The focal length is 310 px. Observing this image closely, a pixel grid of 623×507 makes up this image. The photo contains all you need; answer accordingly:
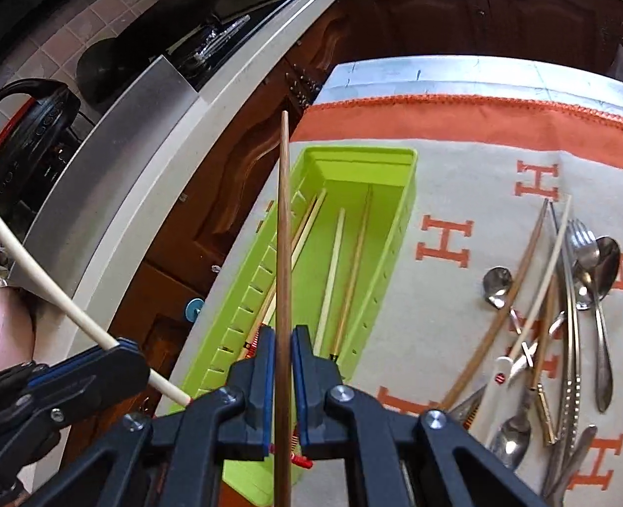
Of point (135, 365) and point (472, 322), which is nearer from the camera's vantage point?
point (135, 365)

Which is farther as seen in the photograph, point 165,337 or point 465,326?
point 165,337

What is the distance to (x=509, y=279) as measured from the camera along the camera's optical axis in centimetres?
19.4

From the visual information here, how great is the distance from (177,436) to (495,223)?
261mm

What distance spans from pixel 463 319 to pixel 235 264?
233 millimetres

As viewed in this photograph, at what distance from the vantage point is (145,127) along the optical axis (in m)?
0.327

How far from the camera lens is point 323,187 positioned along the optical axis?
318 mm

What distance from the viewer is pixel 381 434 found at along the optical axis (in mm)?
64

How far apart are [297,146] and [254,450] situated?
367mm

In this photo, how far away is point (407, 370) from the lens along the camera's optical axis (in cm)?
20.4

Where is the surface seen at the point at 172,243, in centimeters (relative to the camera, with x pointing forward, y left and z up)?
(36.0, 17.7, 1.3)

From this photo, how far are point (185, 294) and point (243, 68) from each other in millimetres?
331

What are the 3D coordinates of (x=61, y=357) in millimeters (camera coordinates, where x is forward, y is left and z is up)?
(236, 273, -117)

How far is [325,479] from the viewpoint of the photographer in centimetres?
18.3

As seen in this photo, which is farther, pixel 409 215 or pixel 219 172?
pixel 219 172

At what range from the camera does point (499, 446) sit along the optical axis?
0.471ft

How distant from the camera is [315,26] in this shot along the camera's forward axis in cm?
50.0
